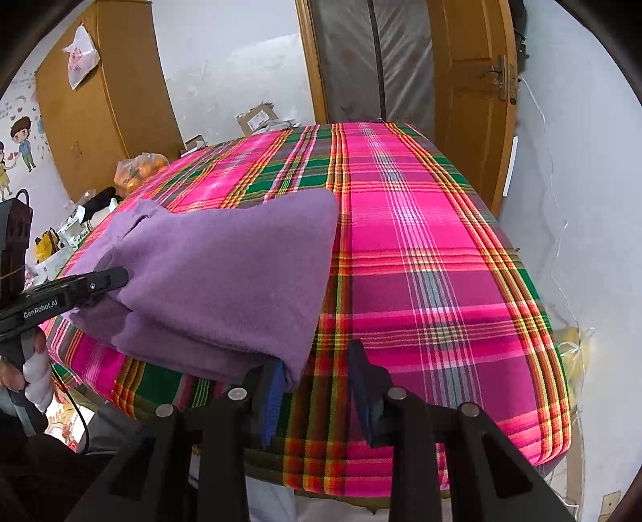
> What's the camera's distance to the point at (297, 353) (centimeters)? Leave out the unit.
11
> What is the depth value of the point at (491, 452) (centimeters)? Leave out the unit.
5
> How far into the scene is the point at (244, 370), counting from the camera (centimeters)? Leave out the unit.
12
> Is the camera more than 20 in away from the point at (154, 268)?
no
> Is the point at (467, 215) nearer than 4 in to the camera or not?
no
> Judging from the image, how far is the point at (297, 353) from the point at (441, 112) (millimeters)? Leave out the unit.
1761
